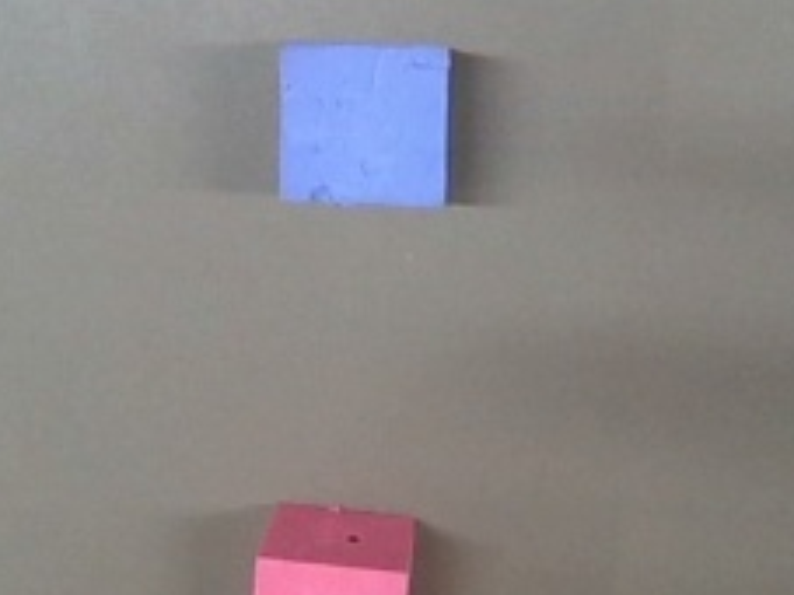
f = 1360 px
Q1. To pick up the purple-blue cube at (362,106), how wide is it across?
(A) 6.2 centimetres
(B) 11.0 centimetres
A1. A

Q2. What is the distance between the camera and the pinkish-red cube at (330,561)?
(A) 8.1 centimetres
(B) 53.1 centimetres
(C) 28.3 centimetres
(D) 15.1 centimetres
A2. B

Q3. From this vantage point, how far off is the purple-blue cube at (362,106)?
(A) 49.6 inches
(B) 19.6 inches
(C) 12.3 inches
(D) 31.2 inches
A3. B

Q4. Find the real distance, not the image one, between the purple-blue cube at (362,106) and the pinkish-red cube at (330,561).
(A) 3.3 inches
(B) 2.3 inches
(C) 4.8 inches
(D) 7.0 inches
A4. D

